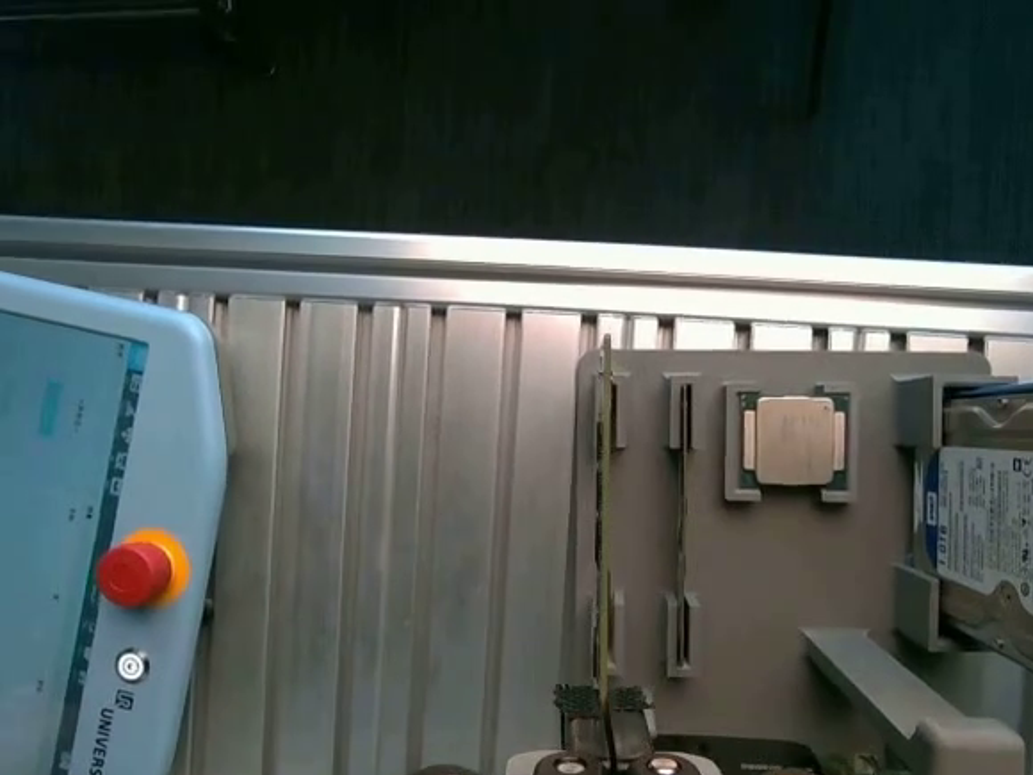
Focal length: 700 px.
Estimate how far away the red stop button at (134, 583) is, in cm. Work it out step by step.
True size ≈ 3.0 cm
Edge pixels: (134, 542), (134, 608)
Size in the image = 608 - 542 = 66 px
Distance = focal length × true size / size in the image = 700 × 3.0 / 66 = 31.8 cm
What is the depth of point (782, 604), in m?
0.355
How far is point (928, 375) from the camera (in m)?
0.352
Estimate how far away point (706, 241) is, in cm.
120.6
